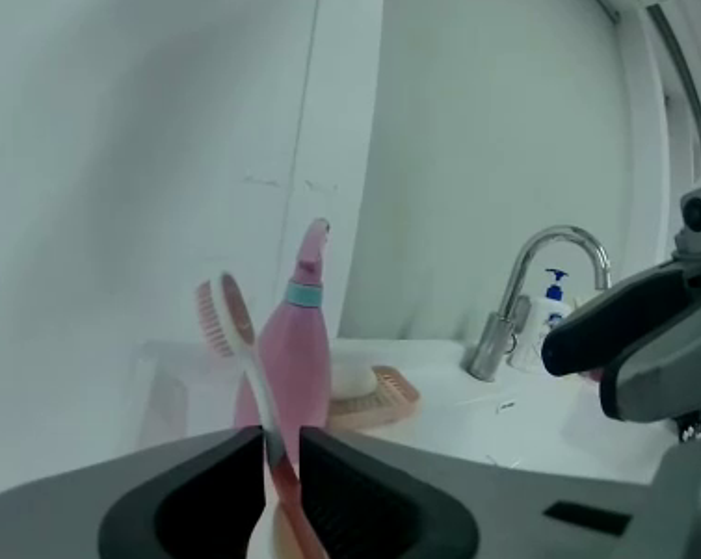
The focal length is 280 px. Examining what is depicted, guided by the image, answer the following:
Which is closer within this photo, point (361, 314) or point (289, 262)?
point (289, 262)

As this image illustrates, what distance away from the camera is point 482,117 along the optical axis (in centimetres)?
62.5

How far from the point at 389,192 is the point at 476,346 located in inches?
12.93

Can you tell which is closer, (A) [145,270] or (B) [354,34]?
(A) [145,270]

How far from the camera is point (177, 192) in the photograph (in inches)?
10.66

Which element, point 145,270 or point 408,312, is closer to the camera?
point 145,270

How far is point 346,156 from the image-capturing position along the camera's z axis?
346 millimetres

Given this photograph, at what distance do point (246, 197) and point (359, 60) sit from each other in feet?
0.80

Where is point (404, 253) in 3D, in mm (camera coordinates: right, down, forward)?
(111, -53, 586)

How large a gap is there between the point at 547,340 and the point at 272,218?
0.29 m

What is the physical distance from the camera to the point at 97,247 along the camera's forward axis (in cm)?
24.0

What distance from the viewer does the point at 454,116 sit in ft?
1.93

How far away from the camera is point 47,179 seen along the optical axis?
0.652ft

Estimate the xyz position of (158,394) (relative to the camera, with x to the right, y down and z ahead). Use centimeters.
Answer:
(-17.9, 11.2, 21.5)

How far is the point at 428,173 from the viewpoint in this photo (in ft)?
1.90

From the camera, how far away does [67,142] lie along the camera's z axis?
20.3cm

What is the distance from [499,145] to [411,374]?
0.60 m

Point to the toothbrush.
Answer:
[227,314]
